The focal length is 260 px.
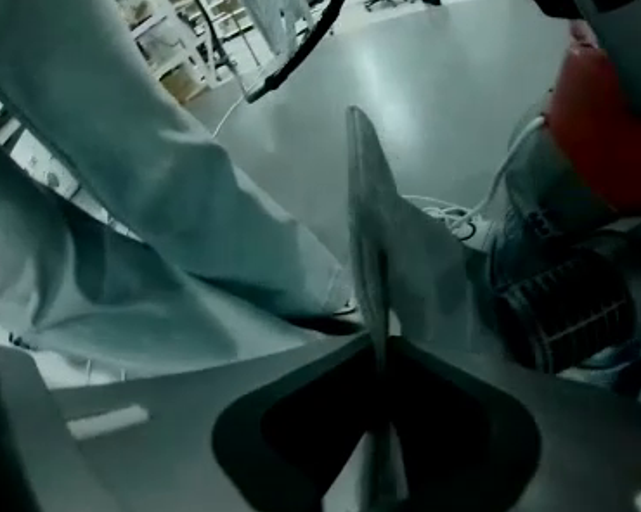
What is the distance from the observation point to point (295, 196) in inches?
34.55

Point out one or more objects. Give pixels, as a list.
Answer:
- pale sleeve (85,118)

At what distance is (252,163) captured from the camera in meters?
1.104

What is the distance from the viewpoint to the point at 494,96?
26.56 inches

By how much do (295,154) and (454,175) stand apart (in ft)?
2.067

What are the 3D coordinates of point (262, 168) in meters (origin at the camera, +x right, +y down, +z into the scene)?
(-0.247, -0.349, 1.051)

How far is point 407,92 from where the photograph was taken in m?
0.884

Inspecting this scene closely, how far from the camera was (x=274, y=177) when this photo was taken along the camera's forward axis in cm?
98.3

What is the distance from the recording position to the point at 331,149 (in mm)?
914

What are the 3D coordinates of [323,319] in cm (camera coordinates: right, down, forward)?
(0.2, 10.0, 42.1)

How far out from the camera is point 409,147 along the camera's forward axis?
0.738 m

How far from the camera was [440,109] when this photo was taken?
29.70 inches
